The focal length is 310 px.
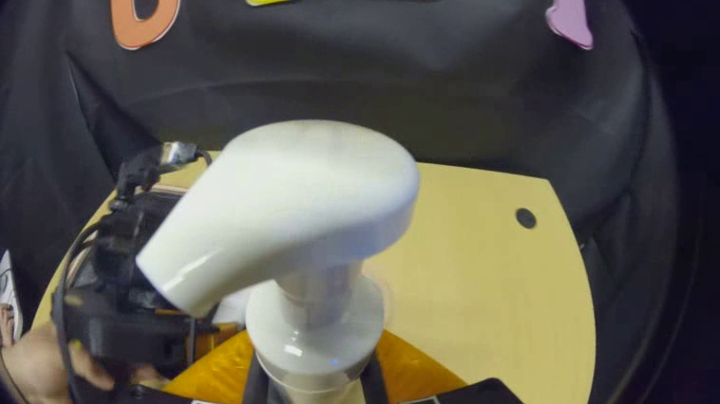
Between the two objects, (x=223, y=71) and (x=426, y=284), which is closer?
(x=426, y=284)

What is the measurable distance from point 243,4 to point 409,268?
1.908 ft

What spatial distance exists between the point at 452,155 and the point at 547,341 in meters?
0.464

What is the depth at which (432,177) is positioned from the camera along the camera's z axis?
580 millimetres

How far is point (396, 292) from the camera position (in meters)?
0.404

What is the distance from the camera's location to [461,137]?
62.4cm

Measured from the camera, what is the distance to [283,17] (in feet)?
1.525

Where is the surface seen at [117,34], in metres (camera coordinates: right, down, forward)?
(-0.522, -0.460, 0.447)

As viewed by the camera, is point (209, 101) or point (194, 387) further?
point (209, 101)

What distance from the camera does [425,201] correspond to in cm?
53.5

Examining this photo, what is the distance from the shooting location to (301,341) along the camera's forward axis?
3.54 inches

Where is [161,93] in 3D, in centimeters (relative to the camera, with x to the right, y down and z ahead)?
(-44.1, -30.0, 57.5)

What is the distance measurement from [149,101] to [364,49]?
51.3 cm

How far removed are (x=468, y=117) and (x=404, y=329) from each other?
18.30 inches

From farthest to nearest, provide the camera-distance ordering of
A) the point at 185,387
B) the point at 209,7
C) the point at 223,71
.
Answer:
the point at 223,71 > the point at 209,7 > the point at 185,387

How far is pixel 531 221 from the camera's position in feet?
1.623

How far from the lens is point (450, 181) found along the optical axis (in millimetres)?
571

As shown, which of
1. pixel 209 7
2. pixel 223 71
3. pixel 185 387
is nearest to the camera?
pixel 185 387

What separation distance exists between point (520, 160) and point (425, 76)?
30.2 cm

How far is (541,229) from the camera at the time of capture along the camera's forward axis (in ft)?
1.574

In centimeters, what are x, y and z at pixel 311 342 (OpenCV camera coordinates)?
(-1.4, 5.1, 9.0)

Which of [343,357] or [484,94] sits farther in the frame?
[484,94]

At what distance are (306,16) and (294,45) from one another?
0.069 metres
